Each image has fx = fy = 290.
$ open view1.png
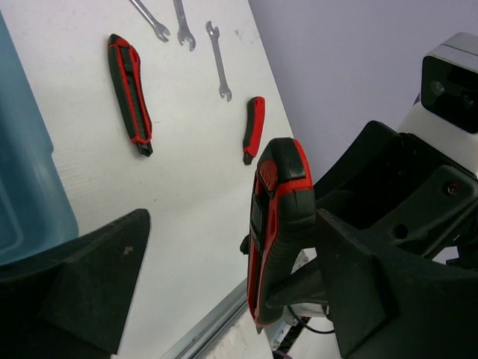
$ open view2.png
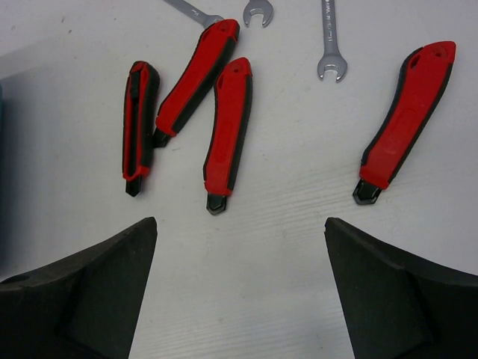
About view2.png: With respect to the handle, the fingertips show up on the left side of the frame.
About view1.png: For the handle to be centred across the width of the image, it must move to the right.
